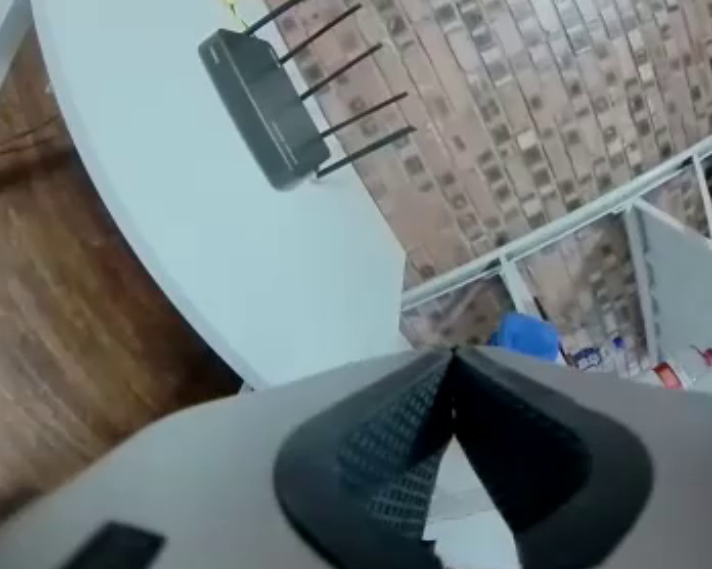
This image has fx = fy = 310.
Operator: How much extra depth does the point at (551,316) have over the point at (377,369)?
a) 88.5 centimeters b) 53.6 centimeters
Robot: a
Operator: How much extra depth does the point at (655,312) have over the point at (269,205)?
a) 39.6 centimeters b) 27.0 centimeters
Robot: a
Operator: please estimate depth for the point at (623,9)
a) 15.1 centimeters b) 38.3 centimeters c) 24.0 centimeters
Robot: b
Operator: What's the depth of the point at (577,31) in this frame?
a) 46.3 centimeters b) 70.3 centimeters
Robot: a
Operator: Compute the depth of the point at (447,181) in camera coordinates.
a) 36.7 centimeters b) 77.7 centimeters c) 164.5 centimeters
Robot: b
